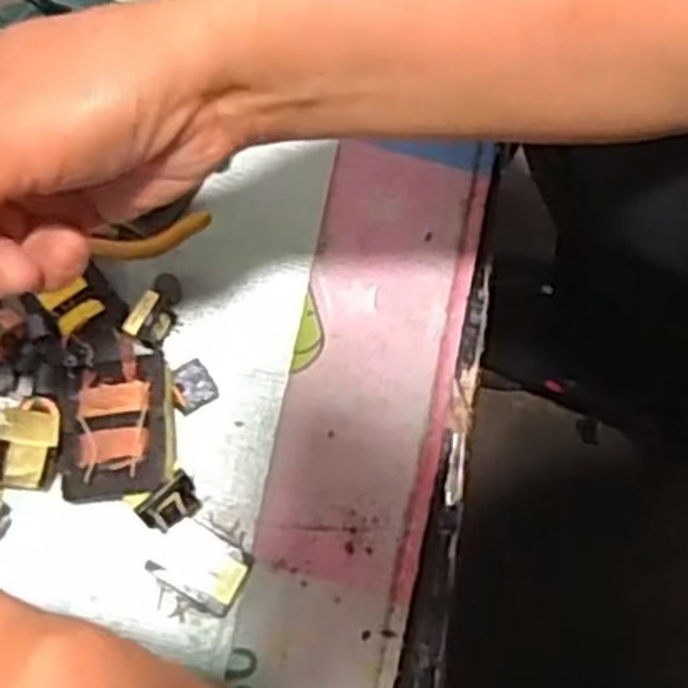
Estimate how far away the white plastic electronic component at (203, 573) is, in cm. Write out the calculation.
Endpoints: (147, 531), (238, 597)
Physical size ≈ 4.9 cm
Apparent size = √((238 − 147)² + (597 − 531)²) = 112 px
Focal length ≈ 970 px
Depth = focal length × physical size / apparent size = 970 × 4.9 / 112 = 42.4 cm
